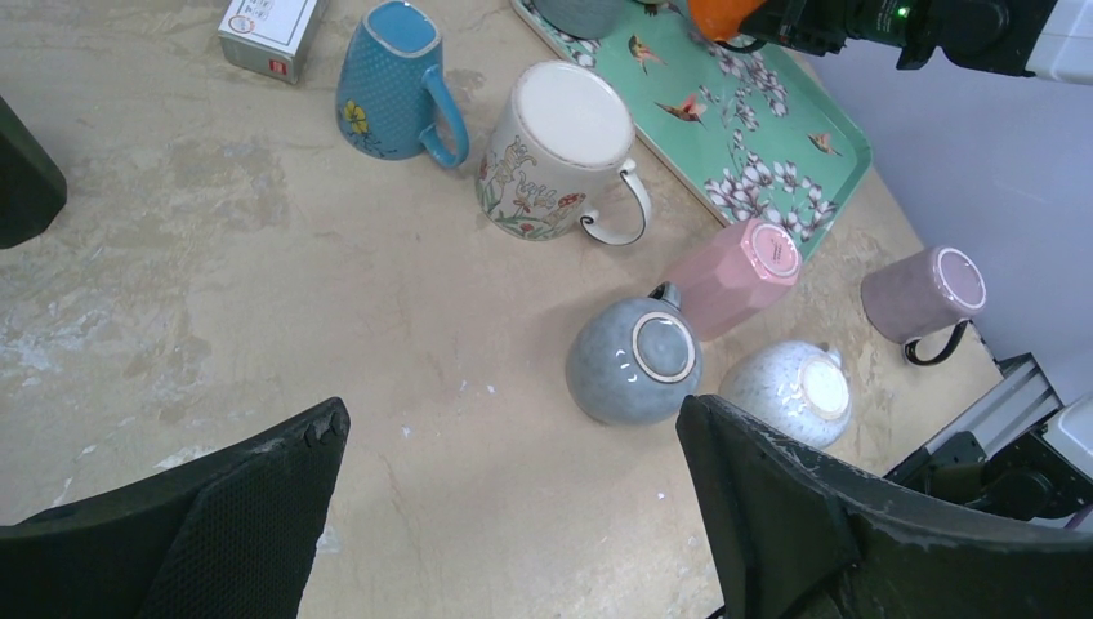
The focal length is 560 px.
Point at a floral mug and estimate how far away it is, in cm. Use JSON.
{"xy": [556, 157], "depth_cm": 39.4}
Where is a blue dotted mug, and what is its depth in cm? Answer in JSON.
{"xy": [392, 96], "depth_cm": 40.6}
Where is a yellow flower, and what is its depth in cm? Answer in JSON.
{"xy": [355, 115], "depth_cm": 42.7}
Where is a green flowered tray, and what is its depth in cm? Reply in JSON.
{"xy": [749, 132], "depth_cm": 65.5}
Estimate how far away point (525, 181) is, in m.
0.42
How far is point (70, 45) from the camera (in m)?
0.40
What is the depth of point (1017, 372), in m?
0.69
